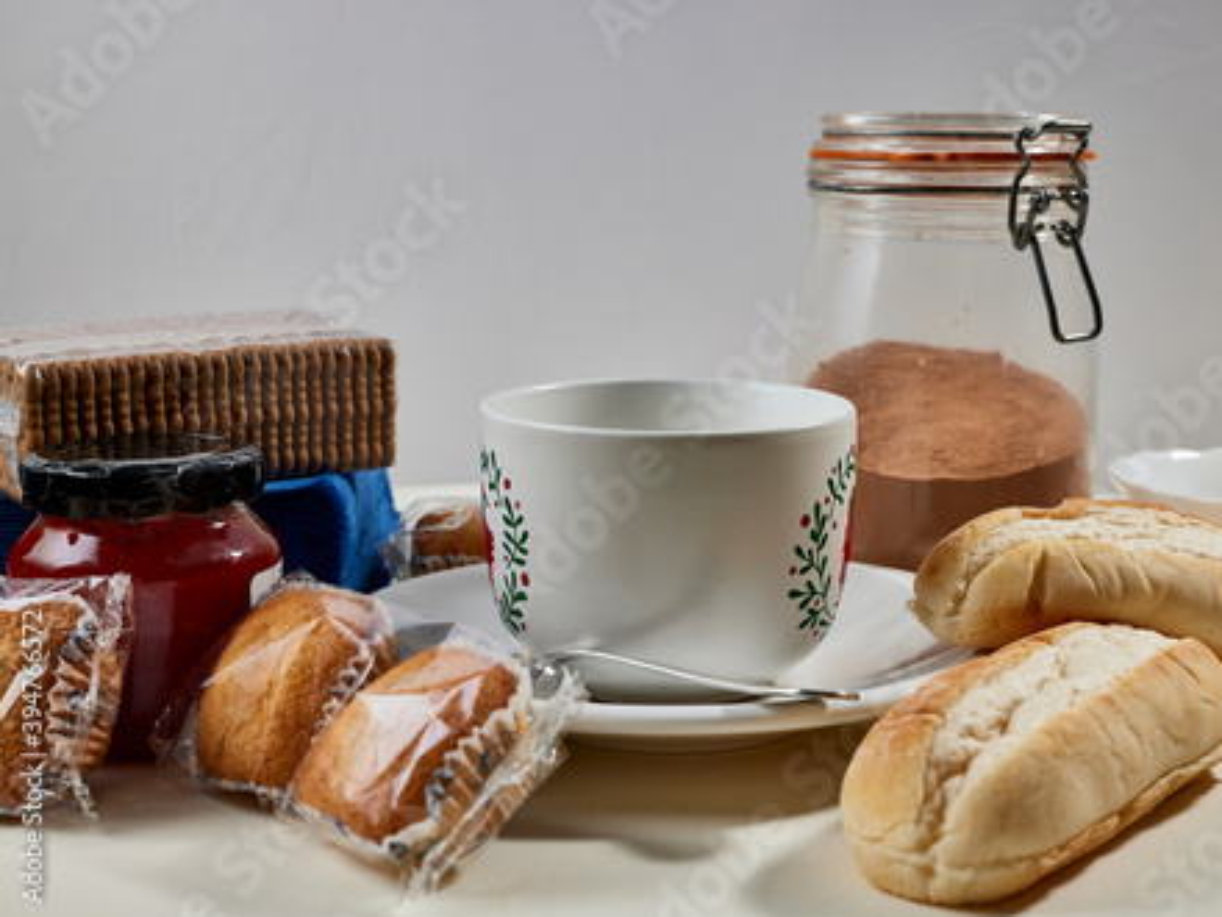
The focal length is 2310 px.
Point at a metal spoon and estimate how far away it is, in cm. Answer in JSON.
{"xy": [709, 679], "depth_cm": 67.2}
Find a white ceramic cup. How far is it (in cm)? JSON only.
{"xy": [670, 523], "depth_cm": 65.9}
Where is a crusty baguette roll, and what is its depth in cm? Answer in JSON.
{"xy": [1140, 590], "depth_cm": 70.1}
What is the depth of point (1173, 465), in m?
0.894
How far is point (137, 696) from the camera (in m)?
0.684
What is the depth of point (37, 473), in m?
0.672
